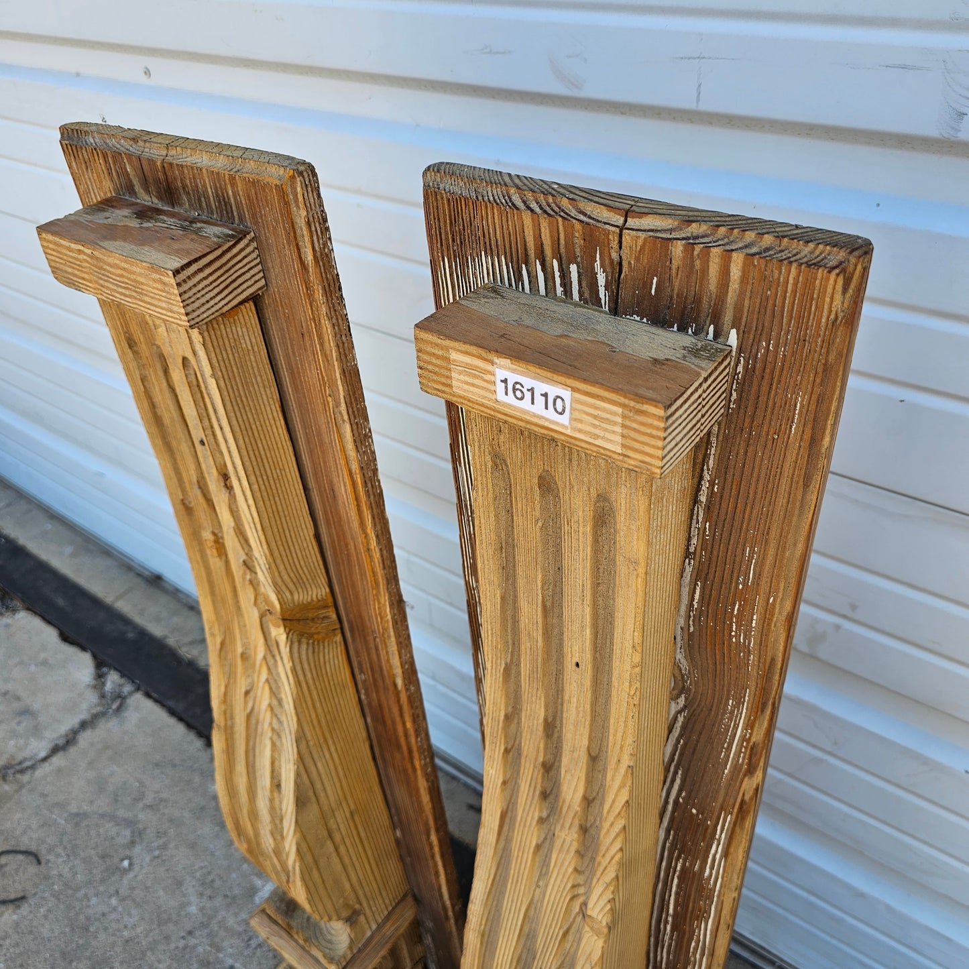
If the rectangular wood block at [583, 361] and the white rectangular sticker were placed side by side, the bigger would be the rectangular wood block.
